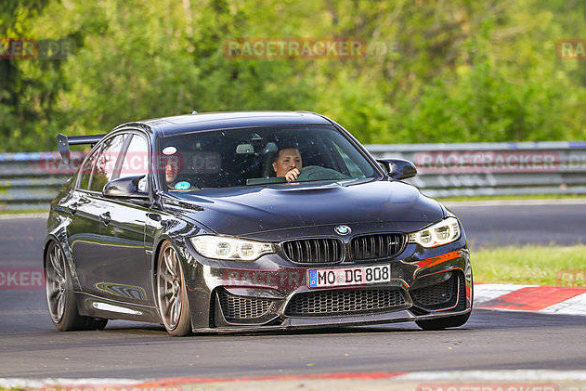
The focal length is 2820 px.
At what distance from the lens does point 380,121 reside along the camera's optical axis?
220 feet

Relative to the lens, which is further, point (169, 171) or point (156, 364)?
point (169, 171)

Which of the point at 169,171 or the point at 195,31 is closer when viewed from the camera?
the point at 169,171

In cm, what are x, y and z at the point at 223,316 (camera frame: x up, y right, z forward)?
(-75, -43, 1754)

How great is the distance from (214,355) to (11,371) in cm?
116

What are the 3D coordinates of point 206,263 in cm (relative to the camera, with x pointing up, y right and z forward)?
(-42, -54, 1749)

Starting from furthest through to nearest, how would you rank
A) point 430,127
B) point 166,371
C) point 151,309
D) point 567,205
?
point 430,127, point 567,205, point 151,309, point 166,371

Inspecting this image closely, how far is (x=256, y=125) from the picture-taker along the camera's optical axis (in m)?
20.4

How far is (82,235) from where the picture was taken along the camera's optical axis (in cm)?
2153

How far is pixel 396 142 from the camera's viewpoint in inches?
2516

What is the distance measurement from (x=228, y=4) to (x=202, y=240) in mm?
55608

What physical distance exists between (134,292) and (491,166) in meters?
32.3

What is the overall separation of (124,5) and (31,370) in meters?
54.5

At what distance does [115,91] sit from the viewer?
6268 centimetres

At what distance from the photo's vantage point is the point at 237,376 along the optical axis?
13795mm

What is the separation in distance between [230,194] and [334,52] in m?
60.4

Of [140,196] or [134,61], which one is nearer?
[140,196]

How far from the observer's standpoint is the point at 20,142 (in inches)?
2371

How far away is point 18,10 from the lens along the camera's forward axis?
61721mm

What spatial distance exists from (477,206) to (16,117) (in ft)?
56.2

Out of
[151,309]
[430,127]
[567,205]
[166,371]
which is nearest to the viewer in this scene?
[166,371]

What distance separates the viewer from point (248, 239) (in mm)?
17394

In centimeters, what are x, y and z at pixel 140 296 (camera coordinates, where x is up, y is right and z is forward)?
(-70, -105, 1951)
